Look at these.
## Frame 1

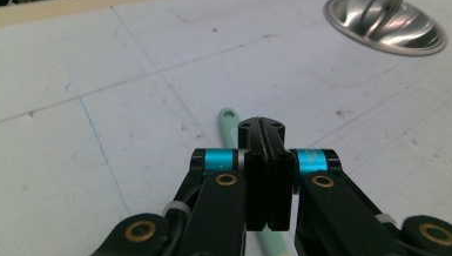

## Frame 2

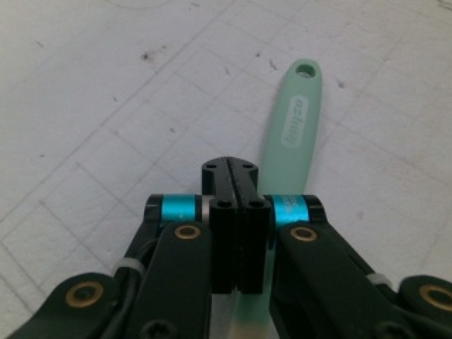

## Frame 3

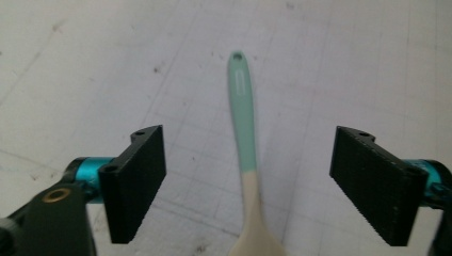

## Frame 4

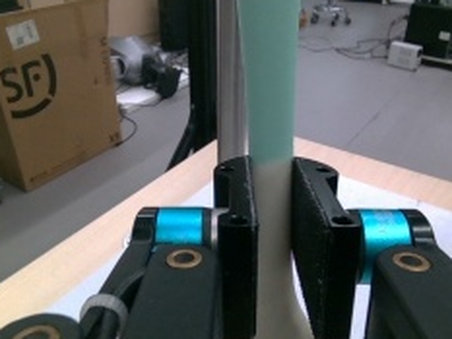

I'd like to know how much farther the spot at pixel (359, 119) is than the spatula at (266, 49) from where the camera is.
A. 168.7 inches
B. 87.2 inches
B

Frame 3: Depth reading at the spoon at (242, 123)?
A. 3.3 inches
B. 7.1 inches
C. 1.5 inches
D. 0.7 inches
B

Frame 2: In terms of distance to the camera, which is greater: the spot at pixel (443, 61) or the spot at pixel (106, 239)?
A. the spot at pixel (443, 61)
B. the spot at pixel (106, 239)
A

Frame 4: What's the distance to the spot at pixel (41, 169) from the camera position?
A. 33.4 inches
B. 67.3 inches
B

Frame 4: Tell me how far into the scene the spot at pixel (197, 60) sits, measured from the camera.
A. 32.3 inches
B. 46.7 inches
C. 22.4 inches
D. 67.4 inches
B

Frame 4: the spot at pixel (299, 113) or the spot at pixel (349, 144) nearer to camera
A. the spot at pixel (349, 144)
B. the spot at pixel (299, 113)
A

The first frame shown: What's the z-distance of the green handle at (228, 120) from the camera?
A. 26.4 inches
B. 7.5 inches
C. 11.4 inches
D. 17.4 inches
B

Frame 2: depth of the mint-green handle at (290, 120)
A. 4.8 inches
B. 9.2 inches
A

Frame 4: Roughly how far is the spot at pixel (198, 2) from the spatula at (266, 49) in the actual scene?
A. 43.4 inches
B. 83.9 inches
A

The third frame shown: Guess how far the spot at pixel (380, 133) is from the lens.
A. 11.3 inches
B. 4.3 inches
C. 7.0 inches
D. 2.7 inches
C

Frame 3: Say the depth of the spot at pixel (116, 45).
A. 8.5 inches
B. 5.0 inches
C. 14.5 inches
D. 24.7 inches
A

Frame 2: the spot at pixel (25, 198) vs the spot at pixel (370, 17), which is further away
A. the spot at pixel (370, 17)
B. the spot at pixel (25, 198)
A

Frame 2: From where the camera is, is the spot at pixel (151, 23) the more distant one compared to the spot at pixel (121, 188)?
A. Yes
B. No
A

